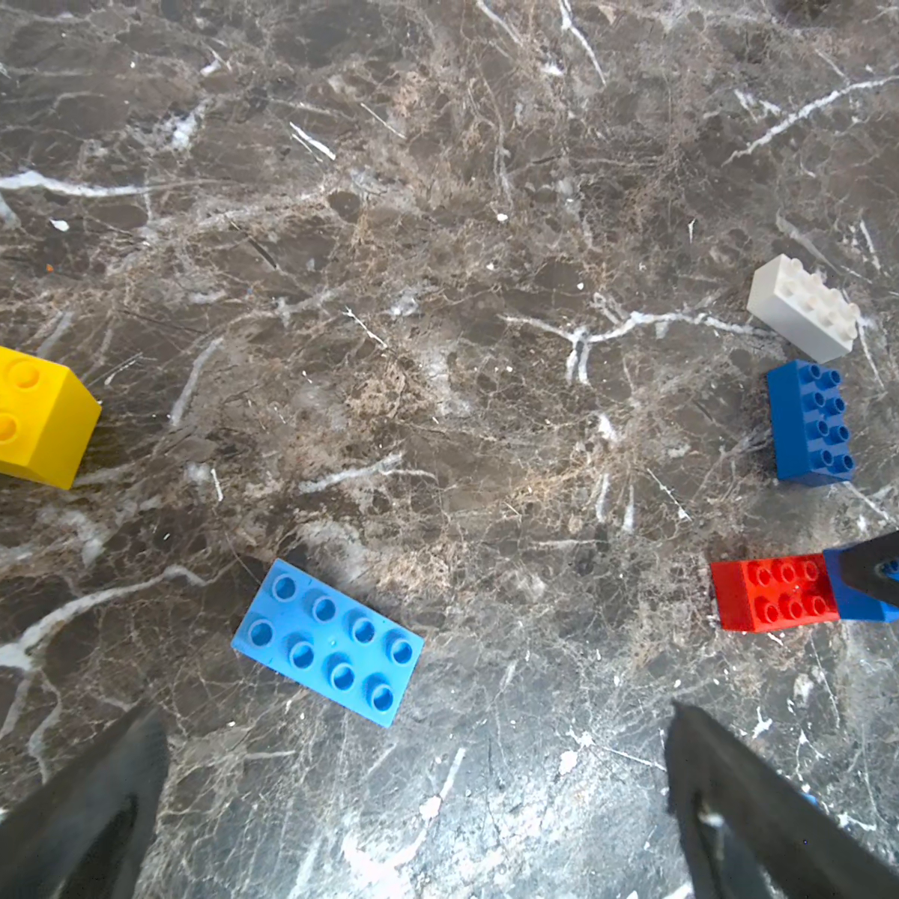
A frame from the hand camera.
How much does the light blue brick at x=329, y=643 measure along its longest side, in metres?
It's 0.063 m long.
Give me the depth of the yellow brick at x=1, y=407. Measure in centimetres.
The camera is 15.0 cm from the yellow brick at x=1, y=407.
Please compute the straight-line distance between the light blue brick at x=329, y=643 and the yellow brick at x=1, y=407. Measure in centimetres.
I'd say 12.4 cm.
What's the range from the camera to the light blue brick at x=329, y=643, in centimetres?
It's roughly 18.0 cm from the lens.
